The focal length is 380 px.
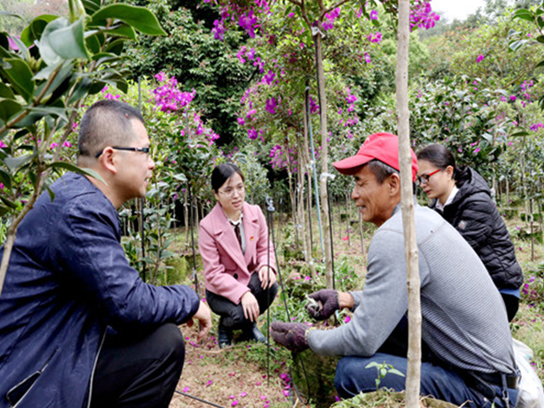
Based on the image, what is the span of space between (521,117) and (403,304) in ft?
35.1

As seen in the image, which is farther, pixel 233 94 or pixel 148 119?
pixel 233 94

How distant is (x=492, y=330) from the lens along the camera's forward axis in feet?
4.63

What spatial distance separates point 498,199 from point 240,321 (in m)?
11.4

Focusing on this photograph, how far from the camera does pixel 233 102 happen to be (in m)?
11.3

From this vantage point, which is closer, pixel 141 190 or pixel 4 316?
pixel 4 316

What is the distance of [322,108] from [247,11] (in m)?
0.81

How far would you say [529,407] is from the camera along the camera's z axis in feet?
4.71

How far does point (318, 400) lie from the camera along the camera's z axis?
2094 millimetres

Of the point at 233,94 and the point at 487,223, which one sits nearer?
the point at 487,223

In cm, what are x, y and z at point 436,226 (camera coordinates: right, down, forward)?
(63, 9, 145)

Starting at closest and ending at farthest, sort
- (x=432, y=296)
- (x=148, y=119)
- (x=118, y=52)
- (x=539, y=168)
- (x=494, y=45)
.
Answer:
1. (x=118, y=52)
2. (x=432, y=296)
3. (x=148, y=119)
4. (x=539, y=168)
5. (x=494, y=45)

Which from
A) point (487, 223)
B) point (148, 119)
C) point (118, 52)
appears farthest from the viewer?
point (148, 119)

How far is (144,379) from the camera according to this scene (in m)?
1.50

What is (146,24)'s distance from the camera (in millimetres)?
711

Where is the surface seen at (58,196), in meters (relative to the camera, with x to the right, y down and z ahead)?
(-0.73, -0.03, 1.29)

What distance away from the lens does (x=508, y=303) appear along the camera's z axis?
8.68 ft

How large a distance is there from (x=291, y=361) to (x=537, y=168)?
280 inches

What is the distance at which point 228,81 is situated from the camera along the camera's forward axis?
1183 centimetres

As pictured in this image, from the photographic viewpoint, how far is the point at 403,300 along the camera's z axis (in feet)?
4.46

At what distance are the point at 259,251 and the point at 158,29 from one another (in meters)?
2.57

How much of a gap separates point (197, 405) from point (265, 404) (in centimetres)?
41

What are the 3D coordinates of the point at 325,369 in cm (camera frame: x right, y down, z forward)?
(29, 89, 202)
